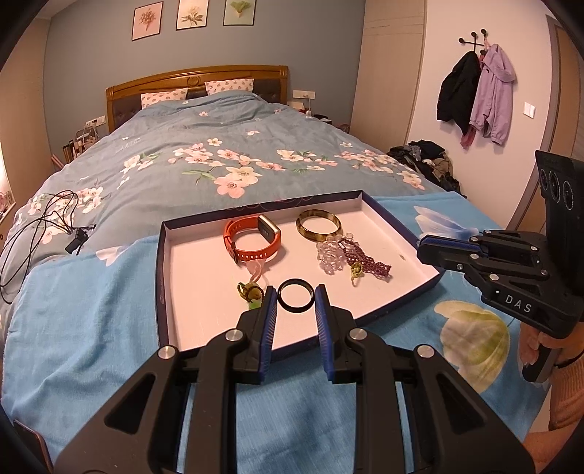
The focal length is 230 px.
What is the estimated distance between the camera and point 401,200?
394 mm

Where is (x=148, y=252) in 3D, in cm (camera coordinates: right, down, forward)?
(-18.4, 2.2, 24.0)

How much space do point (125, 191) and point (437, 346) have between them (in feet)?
2.199

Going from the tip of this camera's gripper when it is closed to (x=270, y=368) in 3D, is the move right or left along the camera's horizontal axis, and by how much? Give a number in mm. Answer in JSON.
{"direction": "left", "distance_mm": 19}

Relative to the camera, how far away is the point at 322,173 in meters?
0.654

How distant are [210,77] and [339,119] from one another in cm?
154.2

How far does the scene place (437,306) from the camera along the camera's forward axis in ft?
0.703

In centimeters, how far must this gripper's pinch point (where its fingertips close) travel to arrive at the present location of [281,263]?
12.1

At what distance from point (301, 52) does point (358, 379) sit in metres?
2.547

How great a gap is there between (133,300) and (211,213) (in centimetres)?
14.4

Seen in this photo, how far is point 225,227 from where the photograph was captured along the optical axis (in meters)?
0.263

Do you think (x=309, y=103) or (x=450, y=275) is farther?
(x=309, y=103)

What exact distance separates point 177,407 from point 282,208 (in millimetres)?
272

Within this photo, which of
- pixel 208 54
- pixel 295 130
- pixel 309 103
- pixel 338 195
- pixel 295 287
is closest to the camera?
pixel 295 287

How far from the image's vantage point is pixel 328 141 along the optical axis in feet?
3.303

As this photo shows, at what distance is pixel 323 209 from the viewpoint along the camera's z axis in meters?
0.332

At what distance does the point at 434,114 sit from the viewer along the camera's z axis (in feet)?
4.558

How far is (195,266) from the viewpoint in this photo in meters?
0.234

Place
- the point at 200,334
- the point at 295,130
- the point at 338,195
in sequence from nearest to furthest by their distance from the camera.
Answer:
the point at 200,334
the point at 338,195
the point at 295,130

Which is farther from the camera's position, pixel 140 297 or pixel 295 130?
pixel 295 130

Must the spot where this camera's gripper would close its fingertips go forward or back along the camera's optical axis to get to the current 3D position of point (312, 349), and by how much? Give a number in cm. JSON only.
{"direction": "forward", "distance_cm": 4.5}

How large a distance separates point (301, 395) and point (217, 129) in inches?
45.86

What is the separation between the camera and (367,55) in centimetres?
180.1

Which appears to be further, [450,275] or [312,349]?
[450,275]

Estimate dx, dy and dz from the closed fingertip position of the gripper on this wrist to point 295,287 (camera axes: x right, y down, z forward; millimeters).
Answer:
(1, 1, 22)

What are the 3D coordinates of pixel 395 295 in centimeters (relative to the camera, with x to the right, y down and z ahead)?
(11.2, 6.7, 22.5)

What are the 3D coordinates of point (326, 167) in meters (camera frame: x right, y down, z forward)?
(0.105, -0.226, 0.720)
